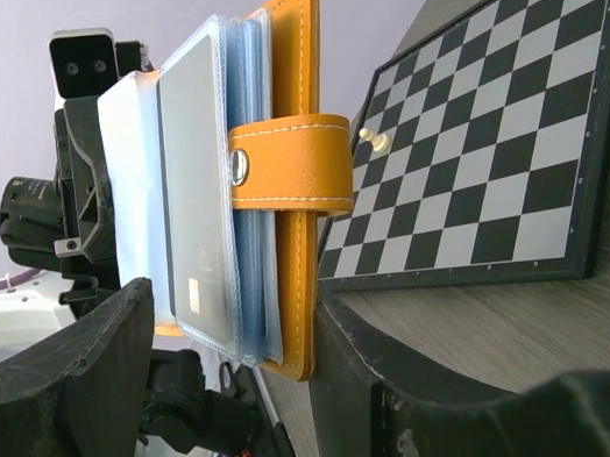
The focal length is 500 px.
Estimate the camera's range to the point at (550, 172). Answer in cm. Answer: 37.1 centimeters
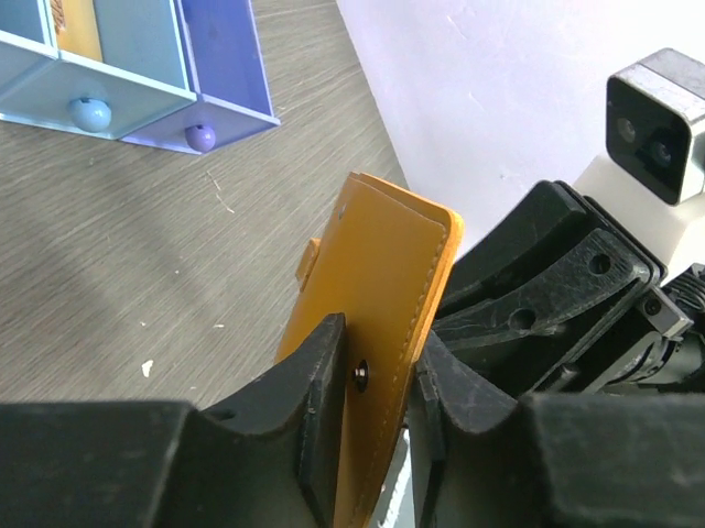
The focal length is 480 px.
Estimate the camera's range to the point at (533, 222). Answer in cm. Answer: 18.4 centimeters
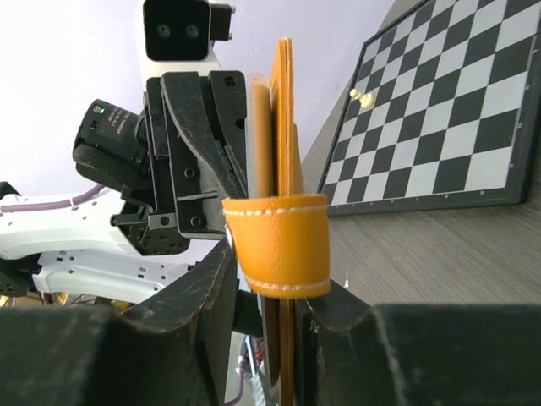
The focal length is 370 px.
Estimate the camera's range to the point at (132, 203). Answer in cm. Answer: 35.1 centimeters
